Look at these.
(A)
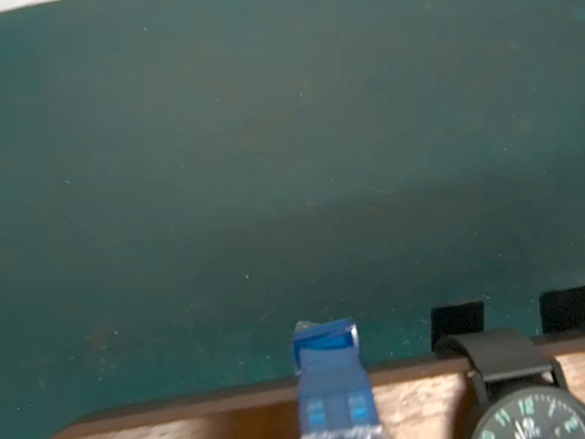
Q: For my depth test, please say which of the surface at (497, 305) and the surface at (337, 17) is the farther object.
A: The surface at (337, 17), it's more distant.
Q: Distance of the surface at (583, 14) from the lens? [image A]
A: I'd say 40.9 centimetres.
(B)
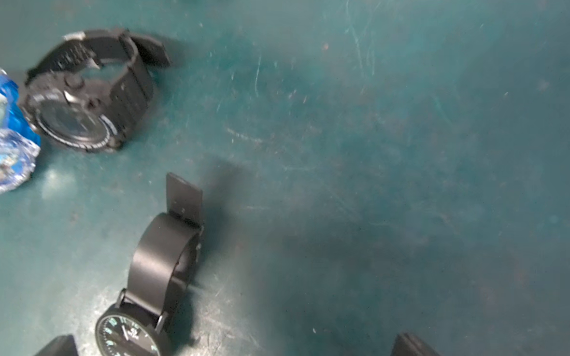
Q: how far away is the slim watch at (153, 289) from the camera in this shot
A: 14.2 centimetres.
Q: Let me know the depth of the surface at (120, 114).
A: About 16.4 centimetres.
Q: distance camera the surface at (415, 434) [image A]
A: 15.1 centimetres or so.
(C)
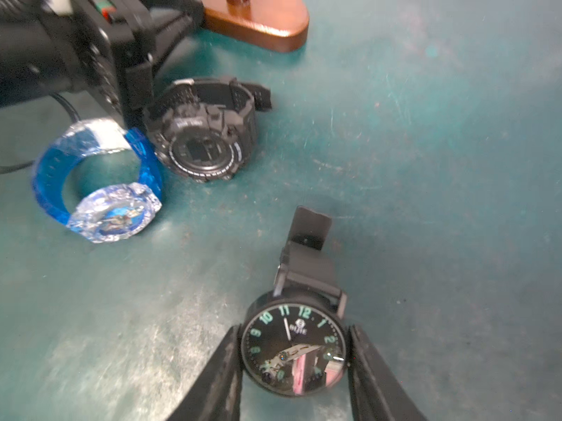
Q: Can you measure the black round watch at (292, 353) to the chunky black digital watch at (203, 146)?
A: Estimated: 11.6 centimetres.
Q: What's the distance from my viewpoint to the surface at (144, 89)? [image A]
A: 39.8 centimetres.
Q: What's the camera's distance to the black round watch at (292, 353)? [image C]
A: Looks like 9.8 centimetres.
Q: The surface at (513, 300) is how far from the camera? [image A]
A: Roughly 31.8 centimetres.
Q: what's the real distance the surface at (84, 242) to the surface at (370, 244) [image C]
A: Approximately 19.9 centimetres.
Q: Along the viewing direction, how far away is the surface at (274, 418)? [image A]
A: About 15.1 centimetres.
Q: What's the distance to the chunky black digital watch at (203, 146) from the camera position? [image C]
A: I'd estimate 14.7 centimetres.
